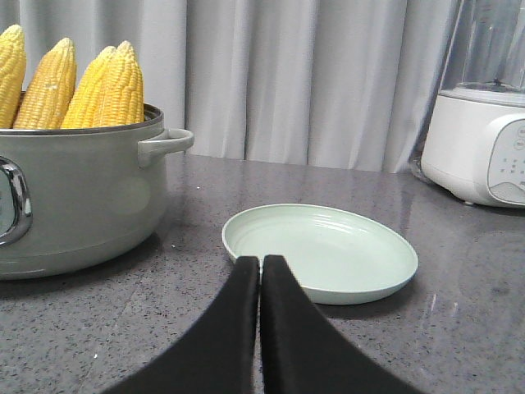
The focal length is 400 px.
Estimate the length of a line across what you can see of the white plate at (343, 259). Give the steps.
Actual span: about 18.8 cm
Endpoints: (222, 232), (413, 275)
Span in pixels = sqrt((413 - 222)^2 + (275 - 232)^2) = 196 px
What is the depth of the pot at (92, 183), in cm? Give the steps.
Actual span: about 11.9 cm
Endpoints: (83, 129), (105, 260)
Span in pixels = sqrt((105 - 83)^2 + (260 - 129)^2) = 133 px
Depth = focal length * actual span / span in pixels = 400 * 11.9 / 133 = 35.8 cm
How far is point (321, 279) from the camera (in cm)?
38.7
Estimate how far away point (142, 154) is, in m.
0.364
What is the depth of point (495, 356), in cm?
31.4
